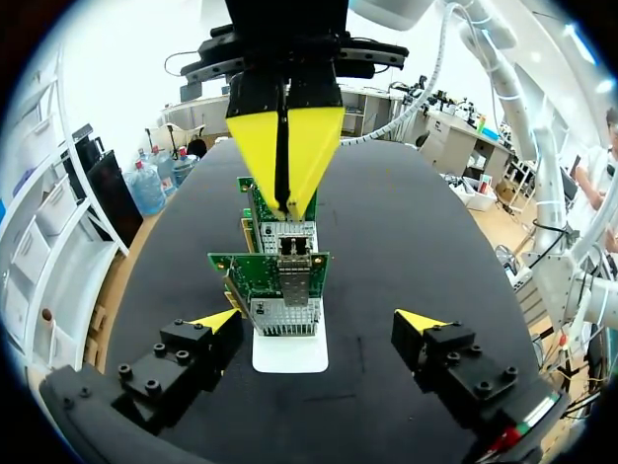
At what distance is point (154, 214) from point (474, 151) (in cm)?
328.1

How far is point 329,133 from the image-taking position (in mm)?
80

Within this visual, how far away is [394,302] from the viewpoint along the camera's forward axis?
24.2cm

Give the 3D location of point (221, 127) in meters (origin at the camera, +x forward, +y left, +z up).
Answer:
(2.721, 1.359, 1.609)

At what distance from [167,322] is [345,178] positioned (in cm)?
43.1

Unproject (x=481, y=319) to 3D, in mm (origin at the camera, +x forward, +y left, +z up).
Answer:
(210, -257, -130)

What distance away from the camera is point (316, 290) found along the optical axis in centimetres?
12.9

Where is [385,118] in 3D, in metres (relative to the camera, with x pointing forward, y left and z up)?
(2.421, -1.037, 1.567)

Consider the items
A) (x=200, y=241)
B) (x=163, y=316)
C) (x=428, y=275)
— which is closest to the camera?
(x=163, y=316)

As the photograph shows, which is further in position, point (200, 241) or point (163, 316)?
point (200, 241)

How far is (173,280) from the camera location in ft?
0.818

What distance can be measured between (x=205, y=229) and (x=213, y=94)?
8.477ft

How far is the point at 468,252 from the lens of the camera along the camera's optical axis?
0.305 metres

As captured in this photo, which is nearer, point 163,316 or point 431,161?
point 163,316

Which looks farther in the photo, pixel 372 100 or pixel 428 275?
pixel 372 100

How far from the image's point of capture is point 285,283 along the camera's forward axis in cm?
10.9

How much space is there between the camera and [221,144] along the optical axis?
1.936 feet

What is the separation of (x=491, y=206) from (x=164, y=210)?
2.862 metres

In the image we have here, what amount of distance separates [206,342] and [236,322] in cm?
3.0

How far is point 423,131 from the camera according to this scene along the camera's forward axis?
70.39 inches

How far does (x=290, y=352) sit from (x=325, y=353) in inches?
1.46

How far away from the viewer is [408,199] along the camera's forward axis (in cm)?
40.4

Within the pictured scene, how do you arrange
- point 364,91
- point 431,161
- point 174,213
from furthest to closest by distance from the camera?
point 364,91
point 431,161
point 174,213
